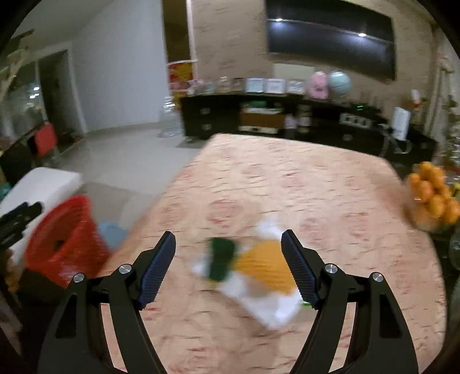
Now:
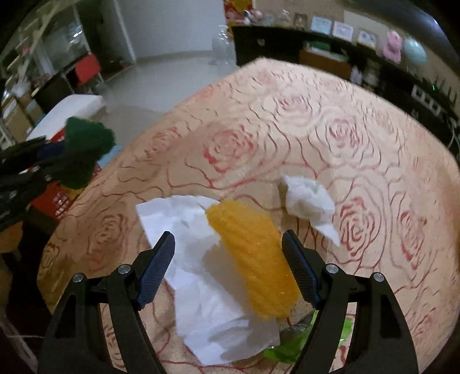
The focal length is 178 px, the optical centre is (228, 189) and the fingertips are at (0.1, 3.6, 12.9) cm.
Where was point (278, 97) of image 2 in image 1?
[242, 169]
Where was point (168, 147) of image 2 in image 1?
[178, 218]
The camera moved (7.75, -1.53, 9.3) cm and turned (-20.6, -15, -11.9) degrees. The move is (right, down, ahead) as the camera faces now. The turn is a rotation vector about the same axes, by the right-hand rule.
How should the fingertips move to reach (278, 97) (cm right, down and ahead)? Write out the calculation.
In image 1: (242, 169)
Lens distortion: too large to triangulate
Depth by eye ≈ 26.7 cm
Right of the camera ≈ 8.5 cm
Down from the camera ≈ -15.7 cm
From the fingertips = (right, down, depth) − fingertips = (8.5, -15.7, 26.7) − (0.1, 3.6, 12.9) = (8.4, -19.3, 13.8) cm
Between the fingers? no
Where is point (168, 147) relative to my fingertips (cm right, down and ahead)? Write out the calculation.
In image 1: (178, 218)
Lens distortion: small
Corrected for the turn = (178, 218) rotated by (20.6, 15, 11.9) degrees = (228, 148)
Disparity in x = 228 − 168 = 60 px
Pixels from centre = 228 − 228 = 0 px
Depth = (focal length × move right − pixels from centre × move ahead) / disparity = (178 × 7.75 − 0 × 9.3) / 60 = (1379.5 − 0) / 60 = 1379.5 / 60 = 23.0 cm
Right of the camera ≈ -8.3 cm
Down from the camera ≈ -5.7 cm
From the fingertips = (right, down, depth) − fingertips = (-8.3, -5.7, 23.0) − (0.1, 3.6, 12.9) = (-8.4, -9.3, 10.1) cm
Between the fingers? no
